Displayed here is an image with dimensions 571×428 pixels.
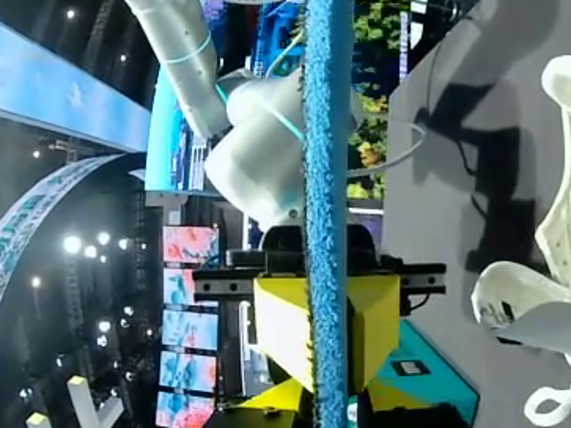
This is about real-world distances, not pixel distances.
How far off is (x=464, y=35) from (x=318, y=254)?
0.590 m

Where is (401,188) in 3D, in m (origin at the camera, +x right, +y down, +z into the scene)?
(0.286, -0.069, 0.792)

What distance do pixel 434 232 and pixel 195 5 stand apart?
0.567 m

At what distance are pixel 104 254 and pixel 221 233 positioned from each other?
231.4cm

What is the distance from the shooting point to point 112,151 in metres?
5.235

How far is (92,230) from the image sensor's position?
510.2 centimetres

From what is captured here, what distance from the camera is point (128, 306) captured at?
20.134 ft

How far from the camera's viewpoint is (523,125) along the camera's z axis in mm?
316

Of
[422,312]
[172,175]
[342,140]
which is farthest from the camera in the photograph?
[172,175]

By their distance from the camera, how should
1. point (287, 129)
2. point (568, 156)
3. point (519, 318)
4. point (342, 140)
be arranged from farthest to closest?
1. point (287, 129)
2. point (568, 156)
3. point (519, 318)
4. point (342, 140)

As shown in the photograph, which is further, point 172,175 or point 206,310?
point 206,310

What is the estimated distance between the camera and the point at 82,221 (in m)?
4.844

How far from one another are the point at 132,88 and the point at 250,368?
5.650 metres

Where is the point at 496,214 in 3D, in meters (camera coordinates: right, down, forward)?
(0.271, -0.005, 0.372)

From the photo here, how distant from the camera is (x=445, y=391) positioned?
1.222 ft

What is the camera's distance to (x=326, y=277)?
60 millimetres

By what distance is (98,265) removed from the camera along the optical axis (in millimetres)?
5280

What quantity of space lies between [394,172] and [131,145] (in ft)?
18.077

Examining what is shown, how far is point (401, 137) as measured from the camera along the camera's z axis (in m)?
0.806

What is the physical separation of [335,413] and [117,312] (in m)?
6.862

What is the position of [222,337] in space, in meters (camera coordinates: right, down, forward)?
(-1.292, 2.338, 6.102)

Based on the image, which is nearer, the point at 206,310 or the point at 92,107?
the point at 92,107
